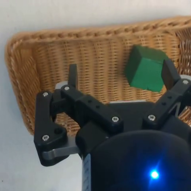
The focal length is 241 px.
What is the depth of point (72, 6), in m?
0.36
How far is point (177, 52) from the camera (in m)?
0.40
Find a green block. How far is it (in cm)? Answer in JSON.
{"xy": [144, 74], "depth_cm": 35.2}
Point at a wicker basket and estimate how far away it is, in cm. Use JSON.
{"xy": [77, 32], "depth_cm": 31.9}
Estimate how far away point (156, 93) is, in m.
0.44
